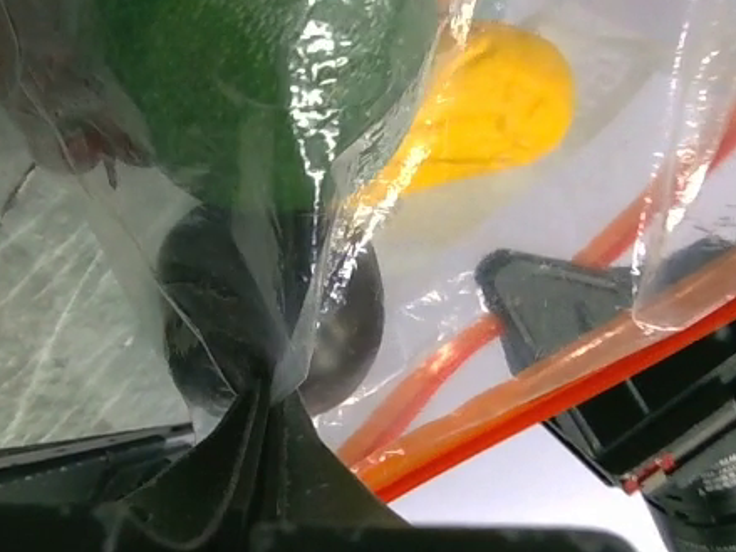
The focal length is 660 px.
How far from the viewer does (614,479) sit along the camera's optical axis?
0.749 ft

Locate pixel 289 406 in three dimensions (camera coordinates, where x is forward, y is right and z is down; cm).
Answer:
(12.3, -1.5, 2.5)

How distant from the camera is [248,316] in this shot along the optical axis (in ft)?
0.452

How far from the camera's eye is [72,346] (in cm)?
34.0

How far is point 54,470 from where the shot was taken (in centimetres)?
39.9

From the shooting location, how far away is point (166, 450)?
58.9 cm

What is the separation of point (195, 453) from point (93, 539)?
0.215 feet

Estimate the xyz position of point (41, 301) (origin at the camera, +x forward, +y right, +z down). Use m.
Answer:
(0.290, -0.151, 0.011)

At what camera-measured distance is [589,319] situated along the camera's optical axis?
0.231 meters

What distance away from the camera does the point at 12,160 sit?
0.228 m

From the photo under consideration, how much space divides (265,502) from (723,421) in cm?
20.1

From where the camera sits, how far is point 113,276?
34.2 cm

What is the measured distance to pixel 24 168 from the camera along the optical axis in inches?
9.27

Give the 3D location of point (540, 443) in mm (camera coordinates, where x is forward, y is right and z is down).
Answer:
(847, 218, 214)

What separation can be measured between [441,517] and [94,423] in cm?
54.1

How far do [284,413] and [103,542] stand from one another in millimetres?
86

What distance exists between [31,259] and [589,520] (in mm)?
741
